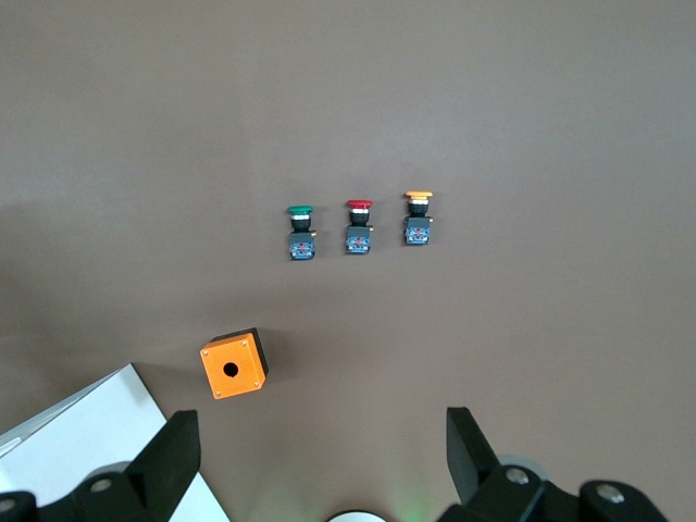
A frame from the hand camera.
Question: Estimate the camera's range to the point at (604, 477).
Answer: 0.705 meters.

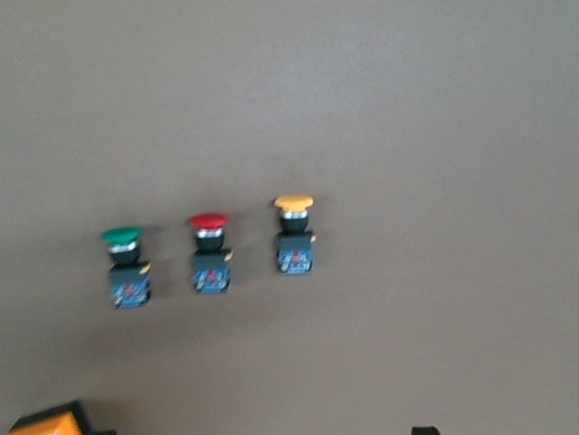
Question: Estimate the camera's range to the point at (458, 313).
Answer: 0.567 meters.

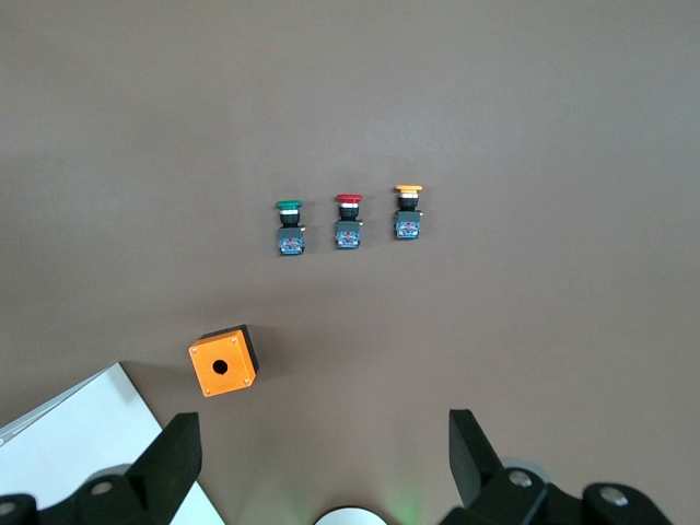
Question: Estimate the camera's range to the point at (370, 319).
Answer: 0.668 meters.

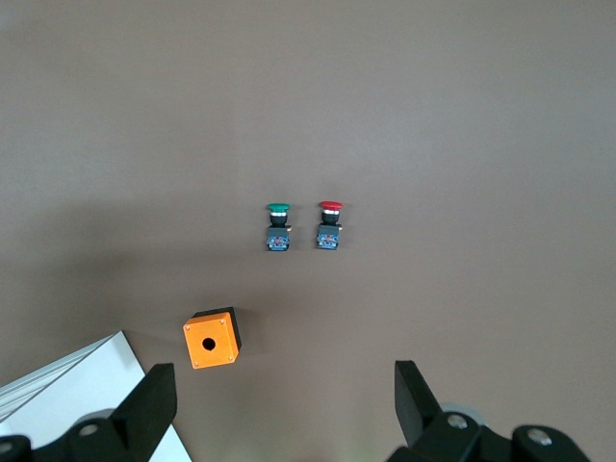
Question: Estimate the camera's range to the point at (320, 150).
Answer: 0.635 meters.

